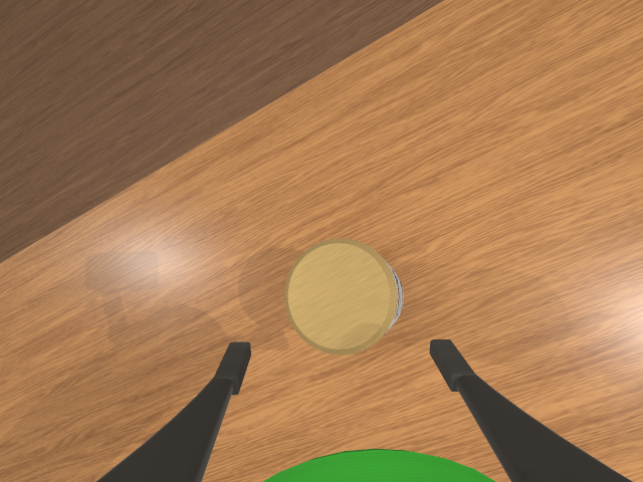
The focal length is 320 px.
dist the can at (343, 296) to the point at (57, 365) (inches)? No need to be exact.
16 inches.

What's the depth of the can at (343, 296) in this frame (inches)? No need to be exact.
8 inches.

Camera distance of the point at (93, 233) (inches)? No need to be exact.
16 inches.

Which is closest to the camera between the point at (241, 153) and the point at (334, 397)?
The point at (334, 397).

the depth at the point at (532, 154) (inches)? No need to be exact.
11 inches.

Estimate how far from the lens the point at (56, 4) is. I need it in inches. No need to be exact.
68 inches.

